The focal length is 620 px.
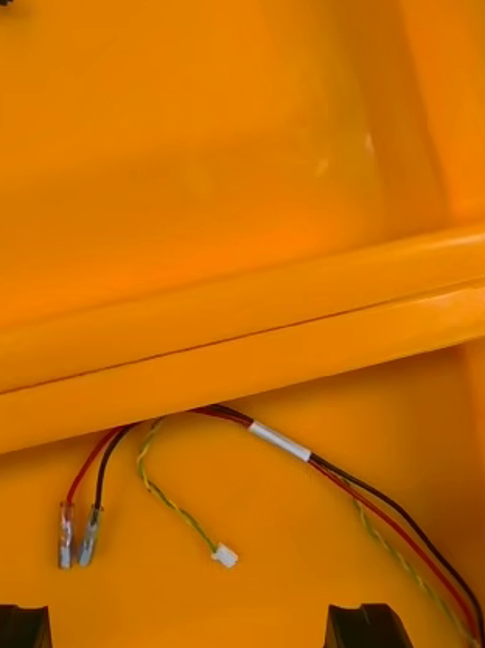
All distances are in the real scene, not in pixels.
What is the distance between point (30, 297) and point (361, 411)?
0.420ft

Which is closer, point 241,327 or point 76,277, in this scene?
point 241,327

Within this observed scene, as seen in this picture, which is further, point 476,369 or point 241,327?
point 476,369

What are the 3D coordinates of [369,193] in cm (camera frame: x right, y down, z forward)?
(4.7, -4.9, 23.3)

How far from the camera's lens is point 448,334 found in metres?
0.167

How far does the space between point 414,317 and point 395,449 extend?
0.274ft

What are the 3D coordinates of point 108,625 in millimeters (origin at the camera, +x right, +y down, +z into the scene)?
(-49, 109, 217)

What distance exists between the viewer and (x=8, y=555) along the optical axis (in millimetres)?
212

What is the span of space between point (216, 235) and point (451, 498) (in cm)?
13.1

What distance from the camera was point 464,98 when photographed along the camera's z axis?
216mm

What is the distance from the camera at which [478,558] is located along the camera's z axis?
0.236 m

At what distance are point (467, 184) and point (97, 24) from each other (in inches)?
5.71

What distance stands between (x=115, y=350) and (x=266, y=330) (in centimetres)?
3.9

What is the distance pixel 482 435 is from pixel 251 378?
12.0cm

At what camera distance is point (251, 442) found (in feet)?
0.739

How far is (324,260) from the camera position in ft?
0.536

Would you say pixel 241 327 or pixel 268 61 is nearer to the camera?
pixel 241 327

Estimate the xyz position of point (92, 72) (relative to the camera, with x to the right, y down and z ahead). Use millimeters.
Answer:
(-54, -91, 218)

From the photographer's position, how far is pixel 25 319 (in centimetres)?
21.5

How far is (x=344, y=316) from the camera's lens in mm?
164

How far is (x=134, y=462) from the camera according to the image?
21.9cm
